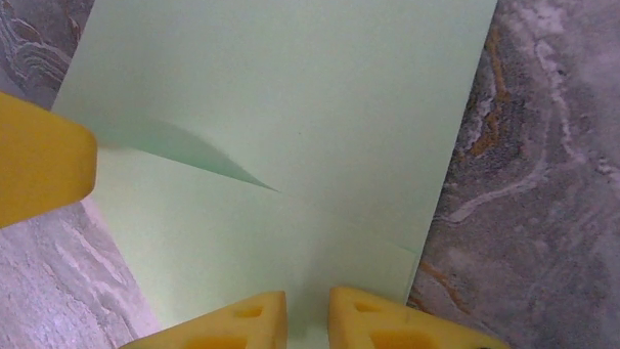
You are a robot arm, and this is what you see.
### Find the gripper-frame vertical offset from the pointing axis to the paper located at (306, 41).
up by 2.2 in

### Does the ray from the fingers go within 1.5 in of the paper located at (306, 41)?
nope

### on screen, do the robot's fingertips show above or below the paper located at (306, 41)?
below

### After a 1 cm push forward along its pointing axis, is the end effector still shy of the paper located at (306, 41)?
yep

